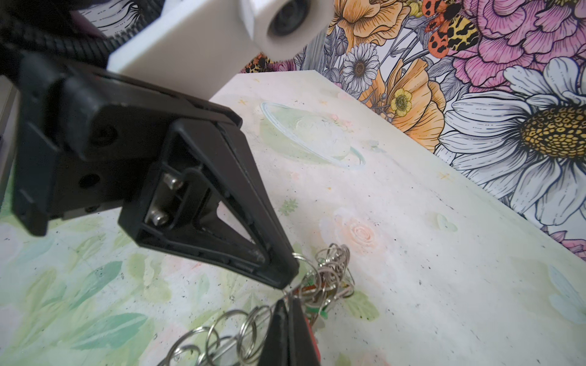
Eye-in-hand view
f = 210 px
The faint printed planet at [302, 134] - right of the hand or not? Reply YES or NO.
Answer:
YES
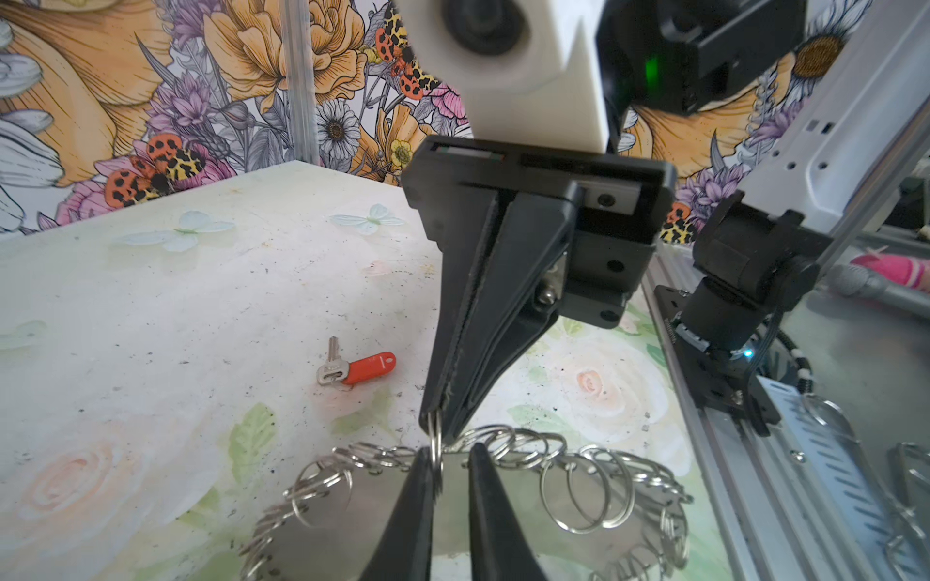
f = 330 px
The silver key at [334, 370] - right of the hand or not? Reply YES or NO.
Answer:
NO
